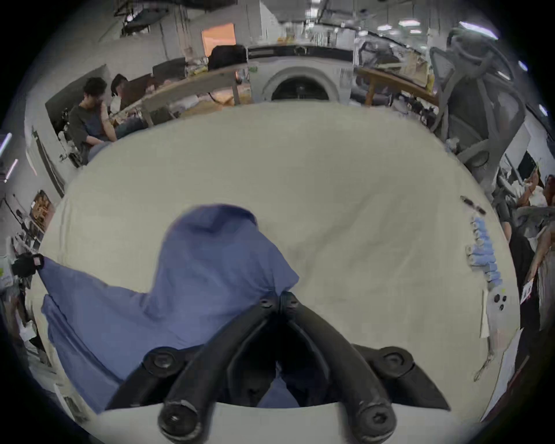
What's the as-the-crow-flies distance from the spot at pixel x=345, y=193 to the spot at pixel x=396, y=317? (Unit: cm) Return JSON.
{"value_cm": 17.4}
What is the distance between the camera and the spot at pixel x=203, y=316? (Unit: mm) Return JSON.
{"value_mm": 120}
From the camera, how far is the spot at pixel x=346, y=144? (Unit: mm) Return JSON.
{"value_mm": 310}
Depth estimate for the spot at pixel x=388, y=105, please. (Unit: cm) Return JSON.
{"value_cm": 118.0}
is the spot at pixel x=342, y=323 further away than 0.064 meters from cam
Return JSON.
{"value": true}
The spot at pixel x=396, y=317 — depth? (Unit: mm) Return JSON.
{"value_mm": 122}
